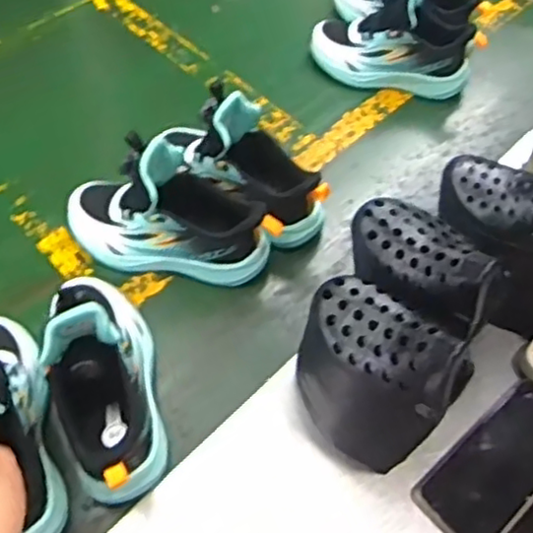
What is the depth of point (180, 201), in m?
0.605
